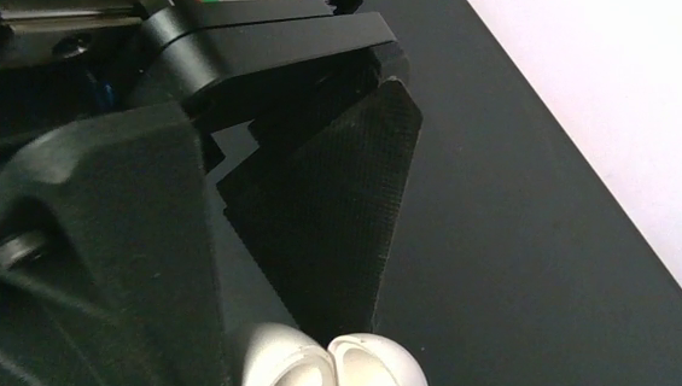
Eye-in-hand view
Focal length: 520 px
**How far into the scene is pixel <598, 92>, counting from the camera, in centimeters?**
67.8 centimeters.

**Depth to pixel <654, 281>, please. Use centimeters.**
64.1 centimeters.

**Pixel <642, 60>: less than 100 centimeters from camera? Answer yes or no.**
Yes.

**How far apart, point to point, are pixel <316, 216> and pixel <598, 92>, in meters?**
0.666 meters.

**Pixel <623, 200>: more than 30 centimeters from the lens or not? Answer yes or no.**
Yes.

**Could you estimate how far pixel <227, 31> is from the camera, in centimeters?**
8.8 centimeters.

